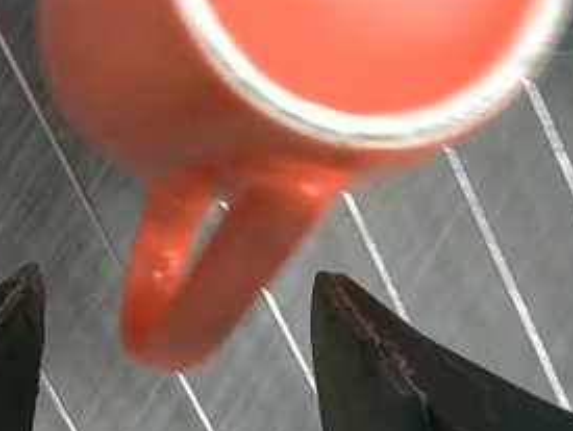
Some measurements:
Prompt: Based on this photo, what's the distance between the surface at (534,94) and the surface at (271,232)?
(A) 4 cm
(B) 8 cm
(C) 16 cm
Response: C

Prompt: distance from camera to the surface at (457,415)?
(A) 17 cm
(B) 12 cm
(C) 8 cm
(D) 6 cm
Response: C

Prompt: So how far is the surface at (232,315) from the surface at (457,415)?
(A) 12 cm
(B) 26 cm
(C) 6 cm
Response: C

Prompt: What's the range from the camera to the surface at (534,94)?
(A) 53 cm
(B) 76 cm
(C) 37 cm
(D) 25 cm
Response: D

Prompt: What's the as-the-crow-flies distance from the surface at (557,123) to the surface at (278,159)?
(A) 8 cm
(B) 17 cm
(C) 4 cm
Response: B

